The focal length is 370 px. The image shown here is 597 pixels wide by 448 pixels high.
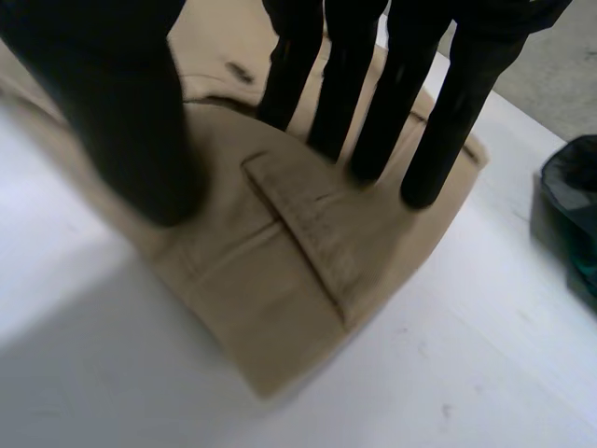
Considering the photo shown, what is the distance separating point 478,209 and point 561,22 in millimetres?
443

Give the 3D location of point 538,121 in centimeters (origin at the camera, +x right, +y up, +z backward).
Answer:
(39.0, 15.9, -58.3)

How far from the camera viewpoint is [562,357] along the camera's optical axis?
0.645ft

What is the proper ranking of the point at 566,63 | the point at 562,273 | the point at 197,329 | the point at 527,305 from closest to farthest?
the point at 197,329, the point at 527,305, the point at 562,273, the point at 566,63

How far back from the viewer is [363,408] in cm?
12.9

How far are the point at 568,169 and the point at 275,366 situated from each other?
33.1cm

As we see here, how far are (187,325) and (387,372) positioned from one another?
0.259 feet

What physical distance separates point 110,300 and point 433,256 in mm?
163

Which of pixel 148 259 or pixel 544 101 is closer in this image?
pixel 148 259

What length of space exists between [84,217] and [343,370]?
110mm

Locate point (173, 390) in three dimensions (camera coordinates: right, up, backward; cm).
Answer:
(-3.6, -5.0, -10.7)

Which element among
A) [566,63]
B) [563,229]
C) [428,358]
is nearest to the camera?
[428,358]

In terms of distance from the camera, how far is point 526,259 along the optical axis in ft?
0.822

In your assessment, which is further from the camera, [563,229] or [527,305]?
[563,229]

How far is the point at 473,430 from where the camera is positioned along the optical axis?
0.466 feet

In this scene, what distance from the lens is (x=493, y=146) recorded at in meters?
0.385

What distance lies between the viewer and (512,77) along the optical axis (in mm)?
574

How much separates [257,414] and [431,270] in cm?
12.4

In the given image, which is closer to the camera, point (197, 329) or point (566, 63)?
point (197, 329)

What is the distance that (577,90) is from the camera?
1.775 ft

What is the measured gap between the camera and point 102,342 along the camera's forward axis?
0.355 feet

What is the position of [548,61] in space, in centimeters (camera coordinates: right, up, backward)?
(37.8, 23.9, -54.4)

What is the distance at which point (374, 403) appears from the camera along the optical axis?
13.2 cm
